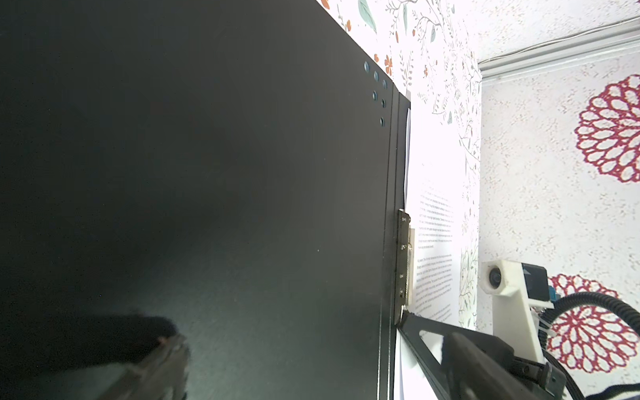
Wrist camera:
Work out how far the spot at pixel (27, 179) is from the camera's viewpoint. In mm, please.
62 mm.
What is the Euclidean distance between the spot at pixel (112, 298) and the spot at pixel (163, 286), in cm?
1.3 cm.
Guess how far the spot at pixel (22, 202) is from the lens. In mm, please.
61 mm.
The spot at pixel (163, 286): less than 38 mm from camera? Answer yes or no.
No.
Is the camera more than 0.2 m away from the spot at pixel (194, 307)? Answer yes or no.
No.
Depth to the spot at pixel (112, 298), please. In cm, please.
7.3 cm.
